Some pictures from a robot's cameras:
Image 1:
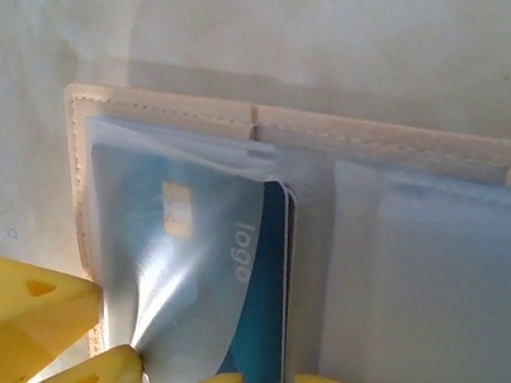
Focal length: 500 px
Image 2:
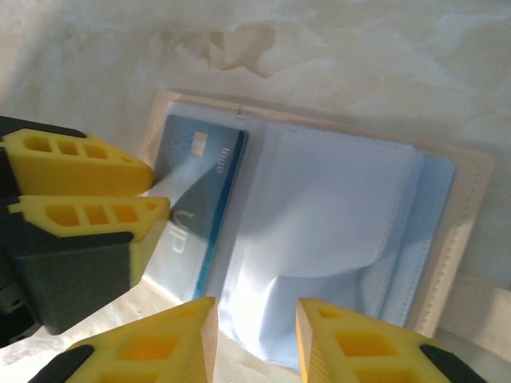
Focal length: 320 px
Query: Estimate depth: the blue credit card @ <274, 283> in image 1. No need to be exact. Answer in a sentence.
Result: The camera is 4 inches from the blue credit card @ <274, 283> in image 1.
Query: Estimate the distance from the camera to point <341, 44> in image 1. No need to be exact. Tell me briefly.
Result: 3 inches.
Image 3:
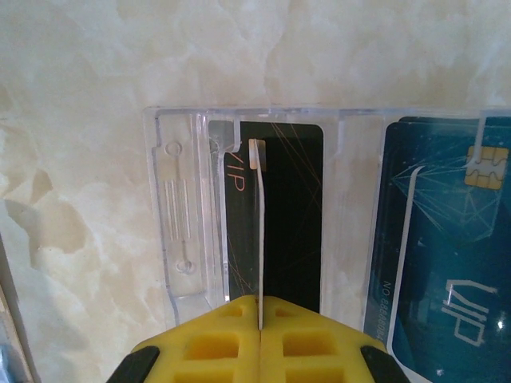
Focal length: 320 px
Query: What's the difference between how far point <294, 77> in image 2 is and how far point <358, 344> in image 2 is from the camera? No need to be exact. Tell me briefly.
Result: by 3 inches
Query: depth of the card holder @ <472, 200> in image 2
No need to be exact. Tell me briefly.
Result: Approximately 4 inches.
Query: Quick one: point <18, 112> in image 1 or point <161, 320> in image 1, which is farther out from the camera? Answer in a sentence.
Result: My answer is point <18, 112> in image 1.
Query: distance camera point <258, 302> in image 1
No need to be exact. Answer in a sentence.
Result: It's roughly 4 inches from the lens.
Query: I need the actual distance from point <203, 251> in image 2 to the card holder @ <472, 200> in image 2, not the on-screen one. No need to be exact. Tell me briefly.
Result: Approximately 4 inches.
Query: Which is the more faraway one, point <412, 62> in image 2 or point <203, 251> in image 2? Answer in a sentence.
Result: That would be point <203, 251> in image 2.
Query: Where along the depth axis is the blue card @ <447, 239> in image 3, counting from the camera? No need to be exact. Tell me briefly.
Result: 4 inches or so.
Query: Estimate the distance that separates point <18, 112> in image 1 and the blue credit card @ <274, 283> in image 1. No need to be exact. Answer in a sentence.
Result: They're about 4 inches apart.
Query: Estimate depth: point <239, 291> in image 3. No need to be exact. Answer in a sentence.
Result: That's 5 inches.
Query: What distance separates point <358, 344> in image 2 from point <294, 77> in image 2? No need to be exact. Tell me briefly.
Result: Roughly 5 inches.
